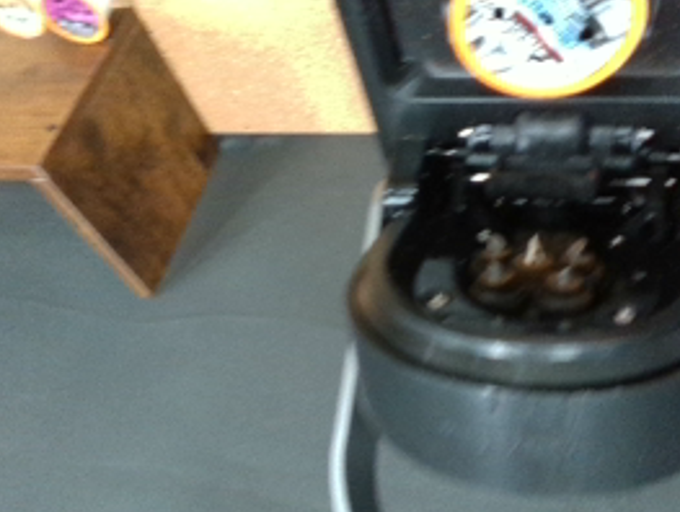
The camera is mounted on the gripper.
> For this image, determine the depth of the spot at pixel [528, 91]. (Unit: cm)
It's about 22.5 cm away.
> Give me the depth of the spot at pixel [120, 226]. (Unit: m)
Roughly 0.622 m from the viewpoint.
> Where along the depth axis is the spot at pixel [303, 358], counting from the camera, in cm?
Its depth is about 56.0 cm.
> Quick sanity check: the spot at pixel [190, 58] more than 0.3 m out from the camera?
Yes
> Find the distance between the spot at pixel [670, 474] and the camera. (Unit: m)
0.190 m or so.
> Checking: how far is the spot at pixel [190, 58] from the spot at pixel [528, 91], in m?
Approximately 0.486 m.
